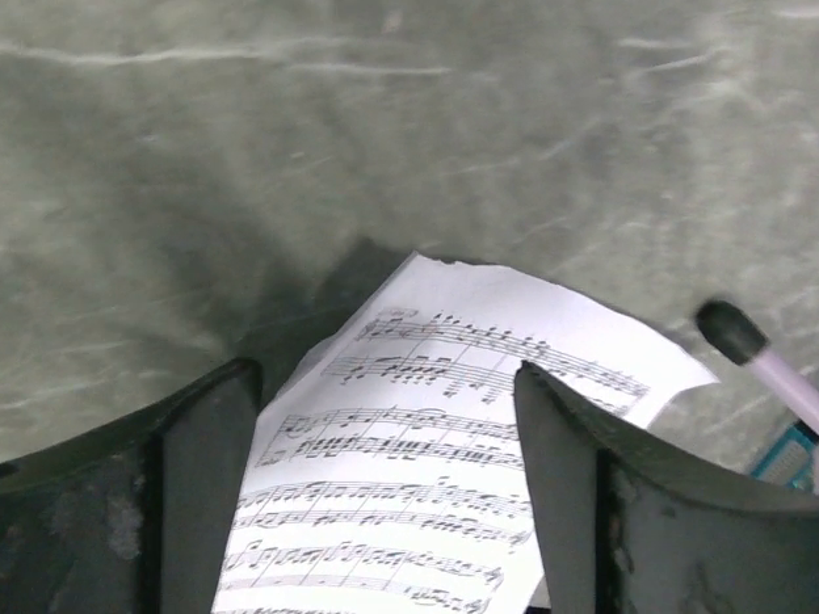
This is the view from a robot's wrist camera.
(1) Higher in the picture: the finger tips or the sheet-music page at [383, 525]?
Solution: The finger tips.
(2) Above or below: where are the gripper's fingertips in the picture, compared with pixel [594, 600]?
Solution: Above.
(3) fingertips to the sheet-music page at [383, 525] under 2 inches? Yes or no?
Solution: No.
